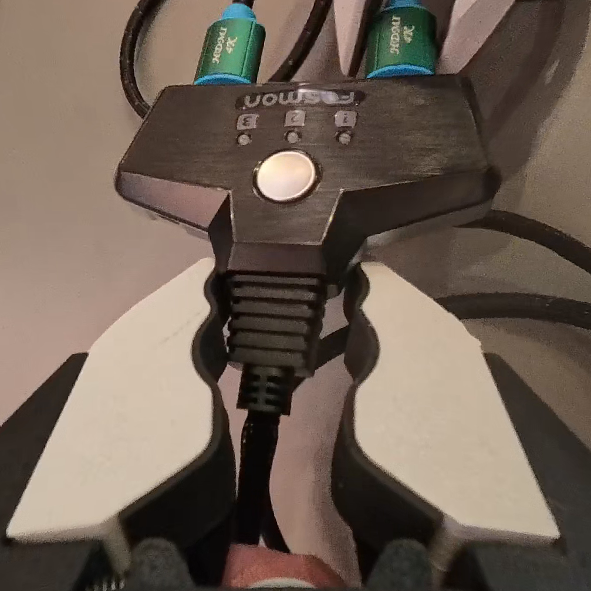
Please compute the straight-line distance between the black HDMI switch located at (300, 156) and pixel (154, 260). Close to 126 mm.
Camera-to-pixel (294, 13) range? Estimated at 217 mm.
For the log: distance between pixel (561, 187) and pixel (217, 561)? ~177 mm
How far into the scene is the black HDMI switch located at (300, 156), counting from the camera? Roughly 117 mm from the viewpoint.
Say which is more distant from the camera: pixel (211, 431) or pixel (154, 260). Farther: pixel (154, 260)
